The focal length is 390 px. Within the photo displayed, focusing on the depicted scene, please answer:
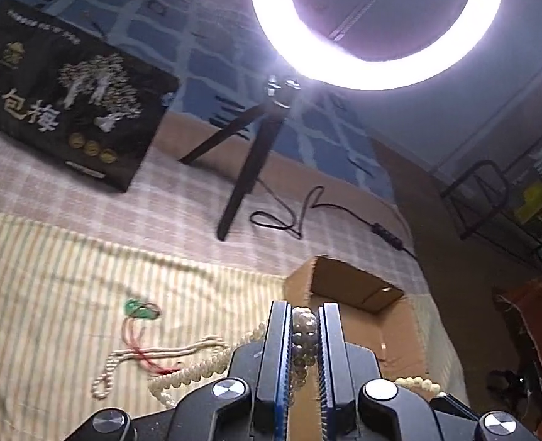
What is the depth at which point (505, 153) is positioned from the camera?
216.7 cm

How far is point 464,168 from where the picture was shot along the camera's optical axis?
7.369 ft

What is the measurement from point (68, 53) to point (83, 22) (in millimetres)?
384

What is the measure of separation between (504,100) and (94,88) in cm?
223.1

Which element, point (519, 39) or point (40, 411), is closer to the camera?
point (40, 411)

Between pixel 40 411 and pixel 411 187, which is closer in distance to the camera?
pixel 40 411

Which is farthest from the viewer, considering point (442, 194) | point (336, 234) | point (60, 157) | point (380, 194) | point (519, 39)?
point (442, 194)

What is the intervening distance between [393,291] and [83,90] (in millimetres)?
443

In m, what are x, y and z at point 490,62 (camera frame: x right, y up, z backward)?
(1.152, 0.842, -1.696)

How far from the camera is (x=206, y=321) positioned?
377mm

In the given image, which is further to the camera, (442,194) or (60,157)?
(442,194)

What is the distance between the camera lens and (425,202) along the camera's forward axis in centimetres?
192.7

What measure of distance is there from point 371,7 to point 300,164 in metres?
0.376

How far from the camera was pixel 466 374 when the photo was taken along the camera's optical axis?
1151mm

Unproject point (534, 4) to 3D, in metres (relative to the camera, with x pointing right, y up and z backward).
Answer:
(1.323, 1.116, -1.414)

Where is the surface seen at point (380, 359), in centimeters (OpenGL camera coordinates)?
(14.0, -18.3, -47.0)

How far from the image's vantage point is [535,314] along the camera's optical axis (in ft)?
4.753

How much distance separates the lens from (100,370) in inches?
11.25

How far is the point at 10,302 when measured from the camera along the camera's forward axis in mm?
269

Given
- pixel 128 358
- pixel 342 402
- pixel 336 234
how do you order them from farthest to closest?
pixel 336 234 → pixel 128 358 → pixel 342 402

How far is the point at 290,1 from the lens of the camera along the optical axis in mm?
312

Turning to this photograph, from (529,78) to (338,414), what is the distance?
2387 millimetres

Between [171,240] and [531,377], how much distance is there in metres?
1.728
